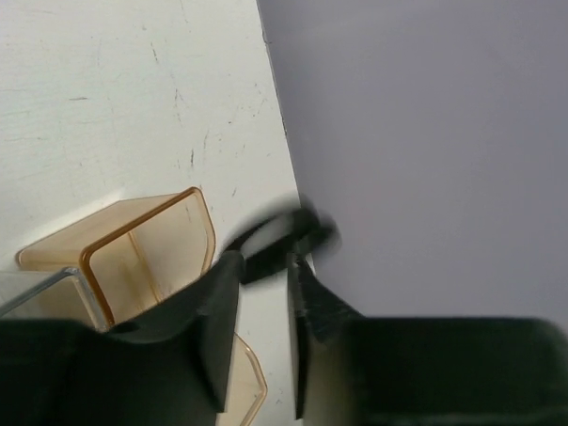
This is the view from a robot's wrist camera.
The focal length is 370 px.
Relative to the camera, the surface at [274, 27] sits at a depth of 0.447 meters.
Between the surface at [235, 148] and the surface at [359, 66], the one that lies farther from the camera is the surface at [359, 66].
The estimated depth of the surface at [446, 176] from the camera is 0.434 meters.
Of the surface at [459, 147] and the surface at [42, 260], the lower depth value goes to the surface at [42, 260].
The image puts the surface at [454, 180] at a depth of 0.432 meters.
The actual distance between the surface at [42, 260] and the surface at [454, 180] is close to 0.411 meters.
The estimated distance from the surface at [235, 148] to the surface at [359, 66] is 0.187 meters.
